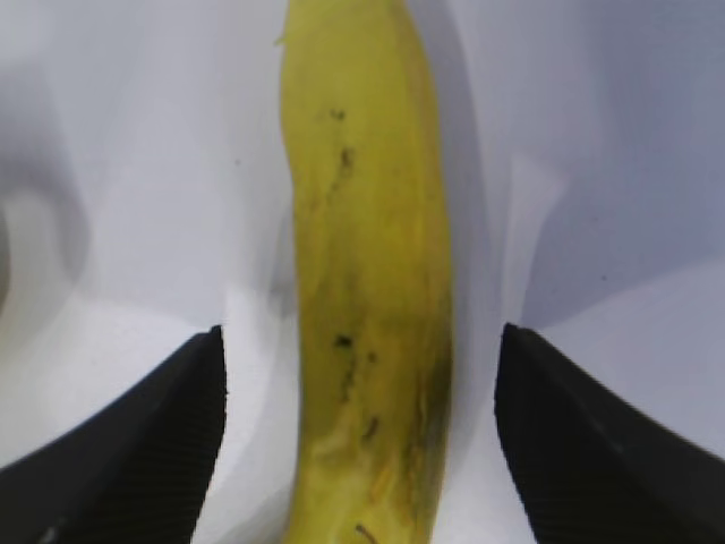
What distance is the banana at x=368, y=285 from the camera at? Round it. around 11 cm
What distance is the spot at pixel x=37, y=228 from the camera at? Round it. around 15 cm
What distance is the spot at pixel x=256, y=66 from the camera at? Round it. around 14 cm
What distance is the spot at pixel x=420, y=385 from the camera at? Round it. around 11 cm
